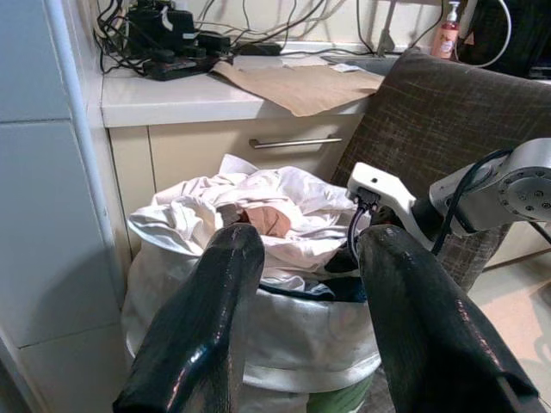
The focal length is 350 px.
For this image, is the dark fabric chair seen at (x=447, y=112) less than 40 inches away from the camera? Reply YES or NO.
YES

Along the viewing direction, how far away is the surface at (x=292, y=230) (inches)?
20.0 inches

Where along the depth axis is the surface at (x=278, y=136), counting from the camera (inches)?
26.2 inches

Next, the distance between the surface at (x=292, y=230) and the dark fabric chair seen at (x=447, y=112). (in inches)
13.2 inches

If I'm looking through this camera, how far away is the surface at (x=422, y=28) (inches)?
47.7 inches

